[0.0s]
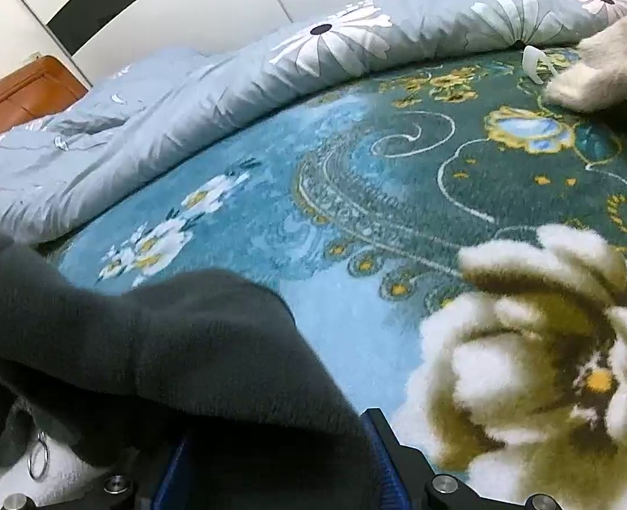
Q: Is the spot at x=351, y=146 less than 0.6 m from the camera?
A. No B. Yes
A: B
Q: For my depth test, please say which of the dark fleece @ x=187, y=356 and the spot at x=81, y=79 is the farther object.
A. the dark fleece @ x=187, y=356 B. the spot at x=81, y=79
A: B
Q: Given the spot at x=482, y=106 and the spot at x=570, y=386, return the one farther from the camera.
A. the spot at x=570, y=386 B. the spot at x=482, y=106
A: B
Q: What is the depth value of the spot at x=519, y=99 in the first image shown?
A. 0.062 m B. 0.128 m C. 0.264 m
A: C
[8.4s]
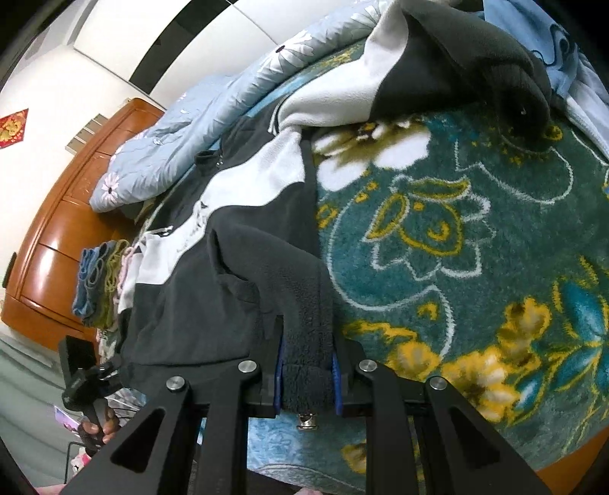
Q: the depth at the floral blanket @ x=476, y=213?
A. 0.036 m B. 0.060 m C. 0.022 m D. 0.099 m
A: D
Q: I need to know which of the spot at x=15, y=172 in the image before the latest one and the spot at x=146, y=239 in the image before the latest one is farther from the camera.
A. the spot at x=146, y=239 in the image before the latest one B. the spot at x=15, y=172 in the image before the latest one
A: B
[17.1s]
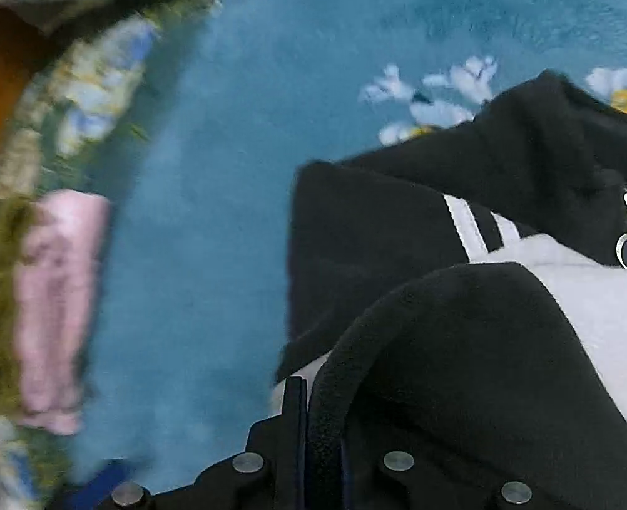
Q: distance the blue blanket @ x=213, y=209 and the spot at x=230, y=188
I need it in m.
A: 0.019 m
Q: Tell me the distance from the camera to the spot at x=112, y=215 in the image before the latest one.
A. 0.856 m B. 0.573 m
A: A
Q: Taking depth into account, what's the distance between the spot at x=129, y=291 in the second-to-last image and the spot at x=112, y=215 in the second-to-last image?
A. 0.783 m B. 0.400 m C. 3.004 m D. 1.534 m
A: A
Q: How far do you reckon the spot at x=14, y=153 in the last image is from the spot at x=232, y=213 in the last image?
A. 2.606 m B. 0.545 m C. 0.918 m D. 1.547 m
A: B
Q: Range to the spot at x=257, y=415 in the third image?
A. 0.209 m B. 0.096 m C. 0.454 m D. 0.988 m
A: A
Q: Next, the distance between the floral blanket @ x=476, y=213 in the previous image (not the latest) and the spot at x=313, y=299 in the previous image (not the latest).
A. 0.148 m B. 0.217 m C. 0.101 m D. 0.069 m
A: C
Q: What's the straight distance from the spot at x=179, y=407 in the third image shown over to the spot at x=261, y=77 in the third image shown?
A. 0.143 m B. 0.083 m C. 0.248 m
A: C
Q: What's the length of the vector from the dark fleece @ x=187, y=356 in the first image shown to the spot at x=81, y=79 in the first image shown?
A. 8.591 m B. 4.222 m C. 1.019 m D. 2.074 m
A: D
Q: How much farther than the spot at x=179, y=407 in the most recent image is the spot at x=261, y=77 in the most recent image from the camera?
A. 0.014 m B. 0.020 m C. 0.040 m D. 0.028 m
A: C
